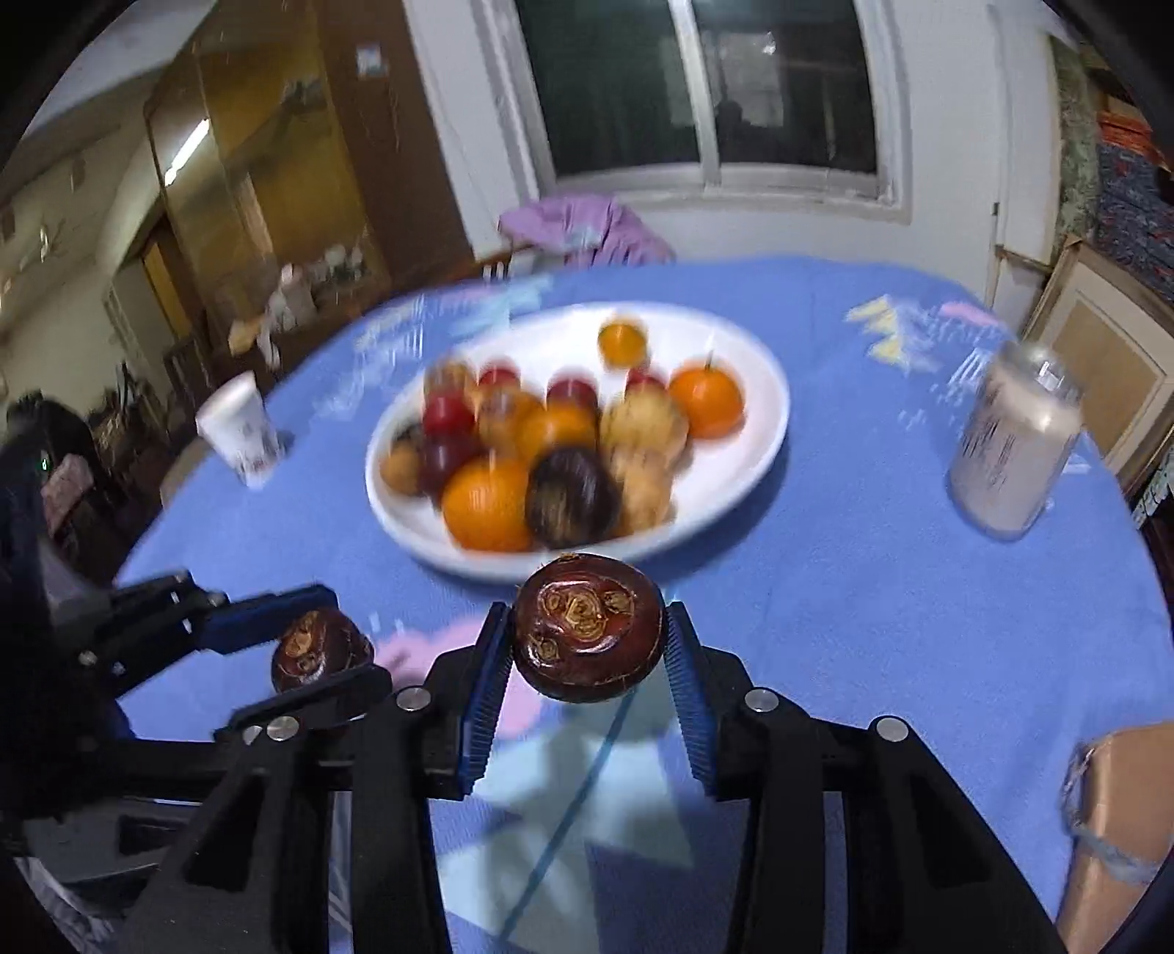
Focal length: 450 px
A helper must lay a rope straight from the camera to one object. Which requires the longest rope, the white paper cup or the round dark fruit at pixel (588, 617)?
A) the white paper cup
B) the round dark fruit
A)
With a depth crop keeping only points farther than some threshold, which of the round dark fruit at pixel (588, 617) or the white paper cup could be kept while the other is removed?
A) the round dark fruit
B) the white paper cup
B)
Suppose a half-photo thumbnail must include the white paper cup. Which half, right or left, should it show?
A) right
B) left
B)
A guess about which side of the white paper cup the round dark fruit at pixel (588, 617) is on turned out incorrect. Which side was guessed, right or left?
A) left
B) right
A)
